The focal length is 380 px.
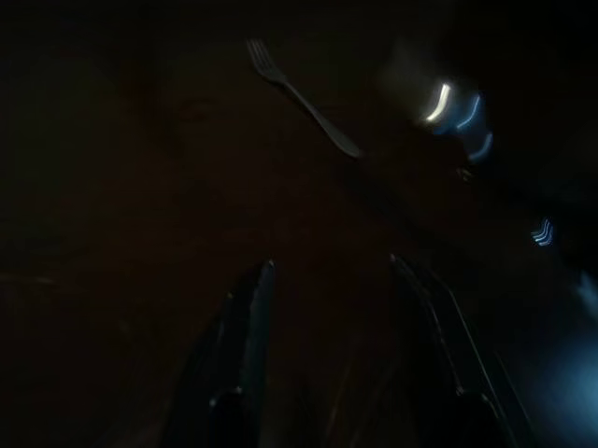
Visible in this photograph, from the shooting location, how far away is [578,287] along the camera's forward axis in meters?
0.266

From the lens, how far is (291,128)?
0.312m

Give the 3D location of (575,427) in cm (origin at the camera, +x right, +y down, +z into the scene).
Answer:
(14.3, 10.7, 19.9)

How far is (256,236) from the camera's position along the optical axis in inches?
9.02

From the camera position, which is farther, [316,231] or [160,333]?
[316,231]

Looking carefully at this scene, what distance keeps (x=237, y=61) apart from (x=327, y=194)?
186 millimetres

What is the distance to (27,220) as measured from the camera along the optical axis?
0.206m

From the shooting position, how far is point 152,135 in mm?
269

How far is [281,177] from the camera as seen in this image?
0.268m

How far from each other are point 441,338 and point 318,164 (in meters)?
0.223

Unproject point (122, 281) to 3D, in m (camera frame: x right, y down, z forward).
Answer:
(-0.092, 0.030, 0.195)

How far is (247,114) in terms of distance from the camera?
0.311 metres

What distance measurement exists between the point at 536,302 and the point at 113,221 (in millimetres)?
268

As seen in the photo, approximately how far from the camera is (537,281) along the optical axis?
260 mm

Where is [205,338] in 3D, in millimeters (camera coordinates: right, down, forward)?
(-20, 24, 78)

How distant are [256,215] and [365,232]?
73 mm

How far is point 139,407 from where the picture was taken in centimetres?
16.2

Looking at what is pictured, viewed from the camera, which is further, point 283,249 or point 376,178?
point 376,178

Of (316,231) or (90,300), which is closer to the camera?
(90,300)

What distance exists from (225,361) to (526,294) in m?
0.243

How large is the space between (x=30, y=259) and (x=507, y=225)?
12.35 inches
